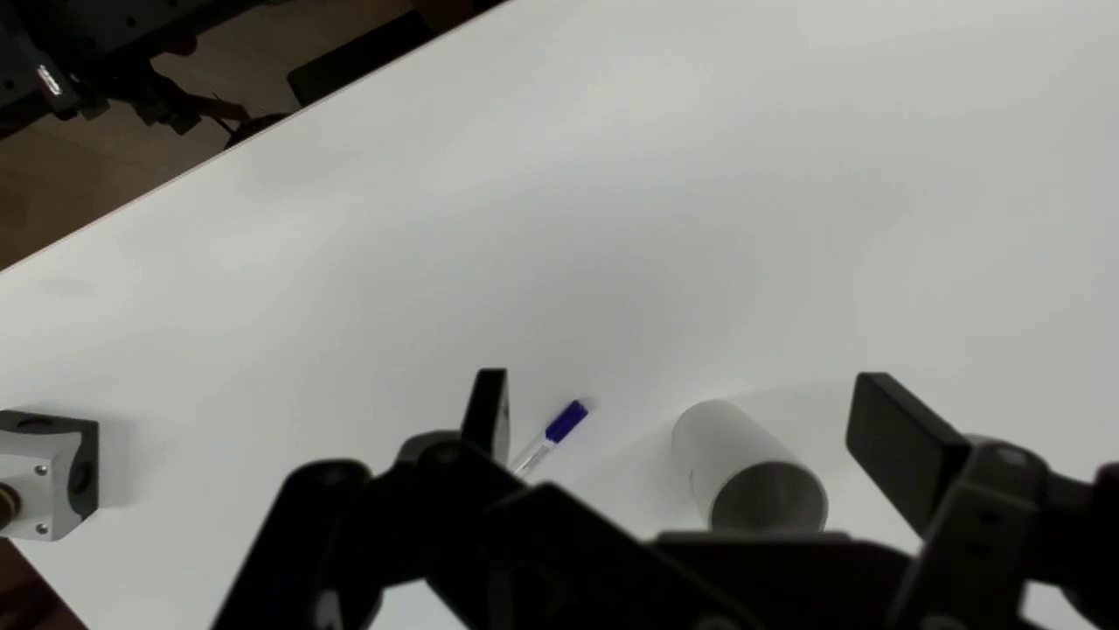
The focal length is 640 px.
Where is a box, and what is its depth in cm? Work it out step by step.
Pixel: (54, 480)
Edge pixels: (49, 415), (49, 541)
Size in pixels = 541 - 415 = 126 px
True size ≈ 9.5 cm
Distance = focal length × true size / size in pixels = 640 × 9.5 / 126 = 48.3 cm
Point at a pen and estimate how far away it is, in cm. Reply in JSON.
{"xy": [566, 422], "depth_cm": 53.1}
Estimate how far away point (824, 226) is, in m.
0.521
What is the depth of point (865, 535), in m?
0.602
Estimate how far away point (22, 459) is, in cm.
46.0
